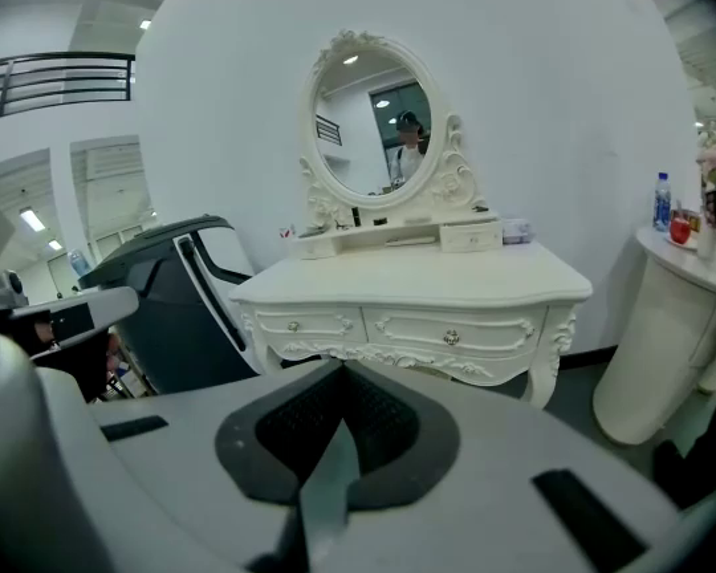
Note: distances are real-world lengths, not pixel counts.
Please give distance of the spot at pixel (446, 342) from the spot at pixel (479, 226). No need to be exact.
13 in.

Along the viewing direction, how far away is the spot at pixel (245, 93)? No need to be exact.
24 in.

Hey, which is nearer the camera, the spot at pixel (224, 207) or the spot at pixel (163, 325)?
The spot at pixel (163, 325).

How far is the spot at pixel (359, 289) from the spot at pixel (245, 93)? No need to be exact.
41 in.

